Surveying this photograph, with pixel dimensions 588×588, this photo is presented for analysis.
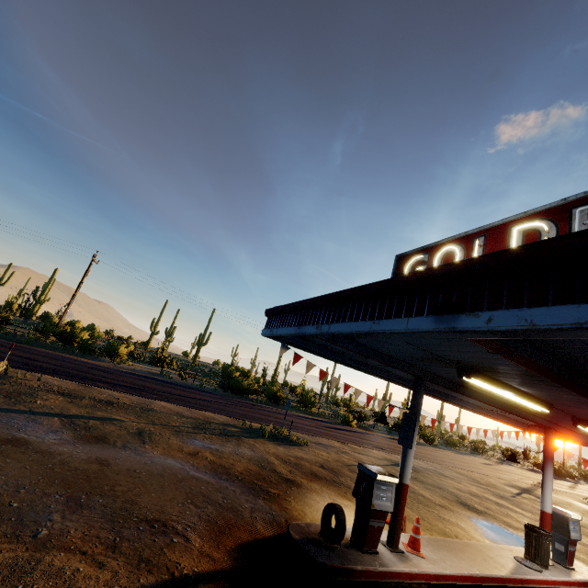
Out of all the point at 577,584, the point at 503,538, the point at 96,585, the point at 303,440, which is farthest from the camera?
the point at 303,440

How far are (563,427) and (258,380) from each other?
145ft

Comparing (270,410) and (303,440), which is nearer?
(303,440)

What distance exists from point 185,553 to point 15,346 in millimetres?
19634

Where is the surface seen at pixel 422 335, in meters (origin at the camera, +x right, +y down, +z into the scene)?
(1.58, 0.52, 3.63)

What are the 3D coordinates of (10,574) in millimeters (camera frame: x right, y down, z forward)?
(-3325, 3293, 3449)

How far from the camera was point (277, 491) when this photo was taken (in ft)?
27.0

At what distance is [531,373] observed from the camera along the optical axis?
16.2 ft

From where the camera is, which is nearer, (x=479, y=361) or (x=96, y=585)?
(x=96, y=585)

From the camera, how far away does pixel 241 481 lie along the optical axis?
8.21m

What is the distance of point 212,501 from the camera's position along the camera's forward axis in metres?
6.70

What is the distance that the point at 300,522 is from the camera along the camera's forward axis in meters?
6.57

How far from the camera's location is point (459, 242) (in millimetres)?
6137

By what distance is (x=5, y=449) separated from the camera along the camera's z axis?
613 cm

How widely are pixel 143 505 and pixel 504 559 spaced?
972 centimetres

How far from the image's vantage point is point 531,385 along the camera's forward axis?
5746 millimetres

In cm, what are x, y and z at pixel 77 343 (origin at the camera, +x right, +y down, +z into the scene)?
(-1701, 386, 2311)

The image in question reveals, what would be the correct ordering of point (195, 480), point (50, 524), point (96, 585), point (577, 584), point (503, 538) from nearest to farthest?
point (96, 585) < point (50, 524) < point (195, 480) < point (577, 584) < point (503, 538)

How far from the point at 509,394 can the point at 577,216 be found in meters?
3.91

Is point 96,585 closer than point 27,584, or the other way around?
point 27,584

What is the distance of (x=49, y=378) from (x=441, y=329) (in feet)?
51.3

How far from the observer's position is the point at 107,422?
9.52 m

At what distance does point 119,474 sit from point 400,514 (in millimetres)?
6430
